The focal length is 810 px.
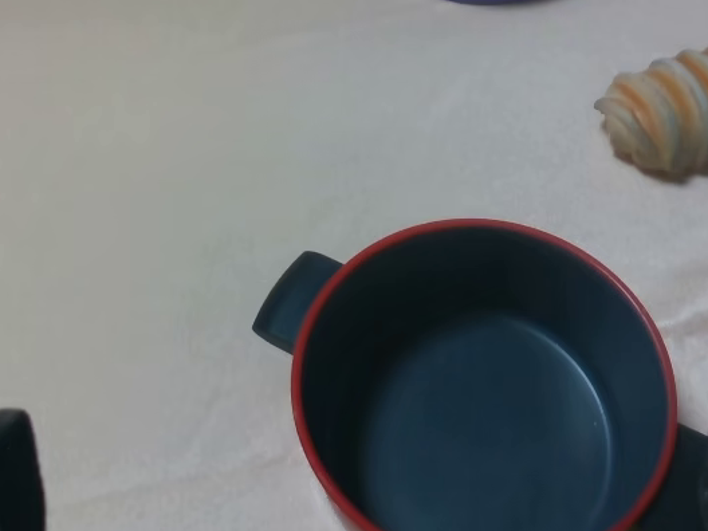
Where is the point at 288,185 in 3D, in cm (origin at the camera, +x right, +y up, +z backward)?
(-3.6, 4.4, -44.8)

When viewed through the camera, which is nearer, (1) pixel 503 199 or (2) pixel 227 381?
(2) pixel 227 381

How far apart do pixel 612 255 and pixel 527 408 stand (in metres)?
0.099

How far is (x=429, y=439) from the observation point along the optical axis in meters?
0.367

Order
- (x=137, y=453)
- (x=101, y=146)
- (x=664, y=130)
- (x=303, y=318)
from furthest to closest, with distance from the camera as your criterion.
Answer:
1. (x=101, y=146)
2. (x=664, y=130)
3. (x=137, y=453)
4. (x=303, y=318)

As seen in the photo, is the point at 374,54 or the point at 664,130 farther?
the point at 374,54

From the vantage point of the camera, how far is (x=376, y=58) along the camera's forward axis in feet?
1.625

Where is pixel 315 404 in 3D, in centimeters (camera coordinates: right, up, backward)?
(-1.6, -5.7, -33.2)

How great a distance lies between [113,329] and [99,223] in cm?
6.6

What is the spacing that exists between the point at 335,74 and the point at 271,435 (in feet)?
0.744

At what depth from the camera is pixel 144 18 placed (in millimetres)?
519

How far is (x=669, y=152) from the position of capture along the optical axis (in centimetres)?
41.9

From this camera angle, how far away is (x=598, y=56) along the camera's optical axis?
490 millimetres

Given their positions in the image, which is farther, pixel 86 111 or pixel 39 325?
pixel 86 111

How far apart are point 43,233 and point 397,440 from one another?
220 mm

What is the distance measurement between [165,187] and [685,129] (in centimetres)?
27.6

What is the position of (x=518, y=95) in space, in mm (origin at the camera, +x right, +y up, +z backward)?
(95, 99, -476)

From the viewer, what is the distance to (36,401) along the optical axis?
38.6 cm

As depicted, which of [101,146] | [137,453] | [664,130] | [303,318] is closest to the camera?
[303,318]

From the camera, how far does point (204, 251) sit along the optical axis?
16.82 inches

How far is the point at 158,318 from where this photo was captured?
0.407 meters

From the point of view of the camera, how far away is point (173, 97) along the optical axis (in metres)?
0.484

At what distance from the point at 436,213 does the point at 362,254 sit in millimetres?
103
